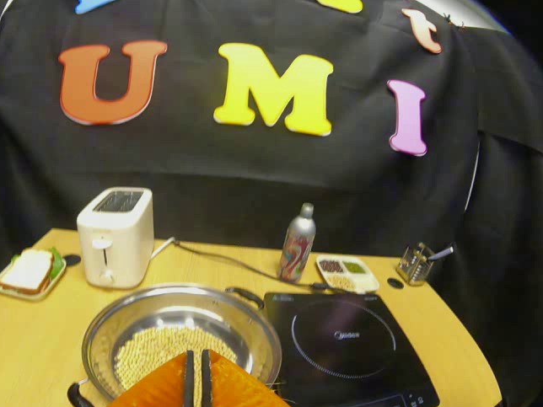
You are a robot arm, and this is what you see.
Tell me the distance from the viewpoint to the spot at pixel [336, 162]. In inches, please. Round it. Its depth is about 32 in.
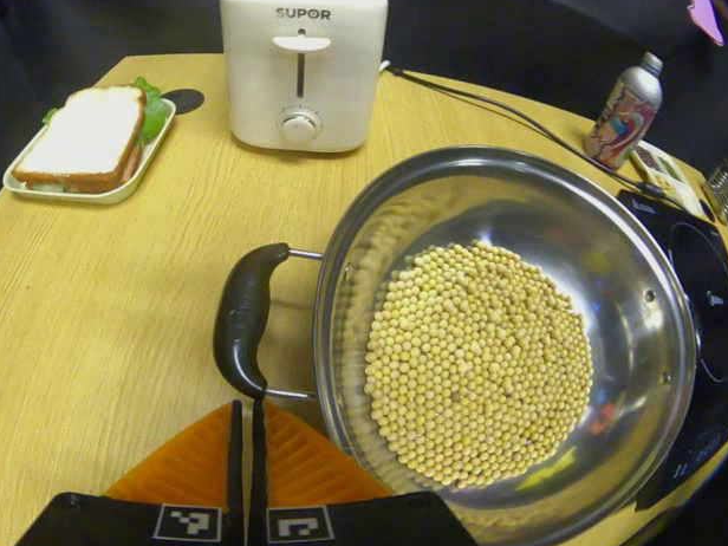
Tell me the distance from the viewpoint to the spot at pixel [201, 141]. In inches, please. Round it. Its depth is about 12 in.
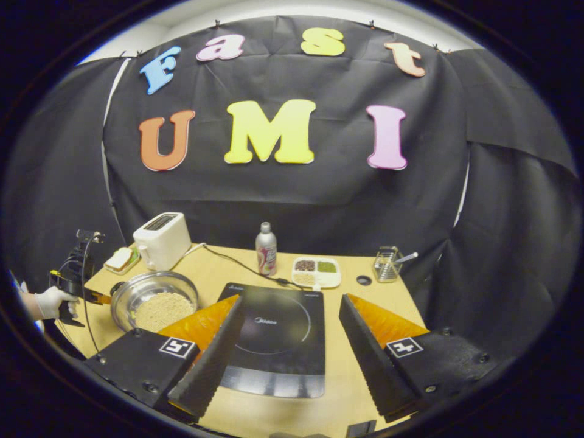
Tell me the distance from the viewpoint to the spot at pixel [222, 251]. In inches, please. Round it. Its depth is about 29 in.
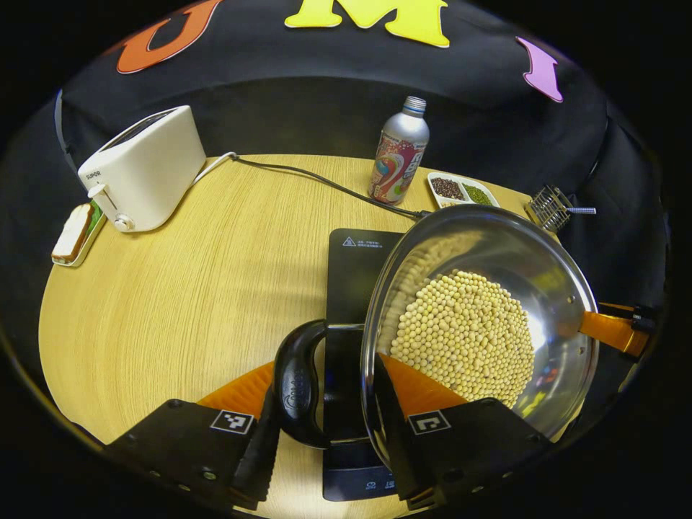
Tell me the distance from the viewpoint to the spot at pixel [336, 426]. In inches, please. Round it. Its depth is about 5 in.
